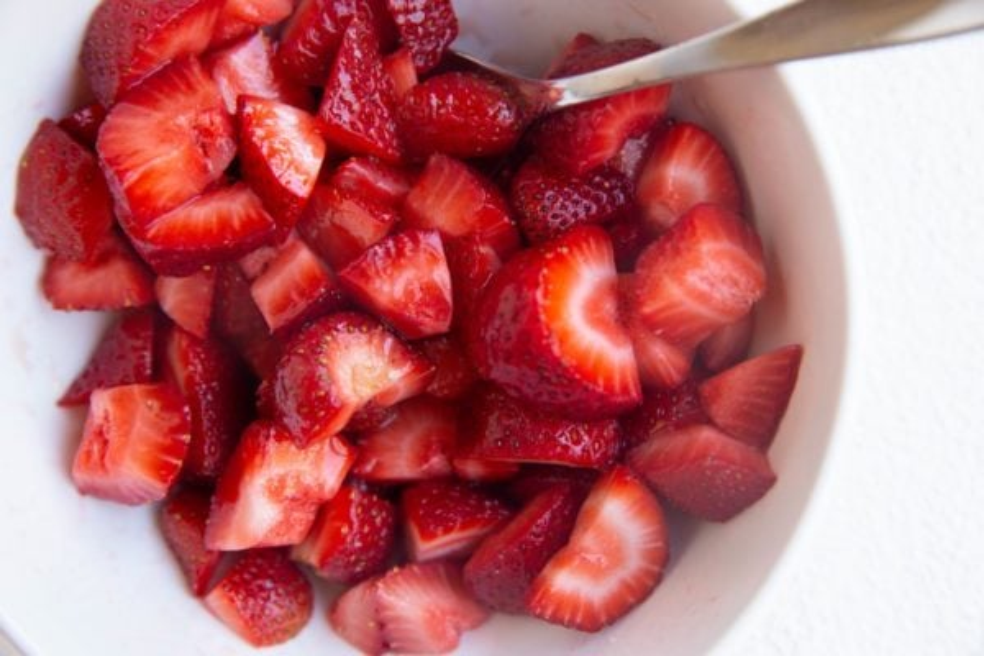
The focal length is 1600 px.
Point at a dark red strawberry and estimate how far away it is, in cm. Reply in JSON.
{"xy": [604, 556], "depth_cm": 29.3}
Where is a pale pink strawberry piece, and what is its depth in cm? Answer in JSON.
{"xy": [132, 443], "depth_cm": 29.8}
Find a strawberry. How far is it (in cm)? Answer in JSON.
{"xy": [558, 328], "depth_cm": 28.2}
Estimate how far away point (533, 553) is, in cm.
29.8
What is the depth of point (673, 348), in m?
0.30
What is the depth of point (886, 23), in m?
0.26
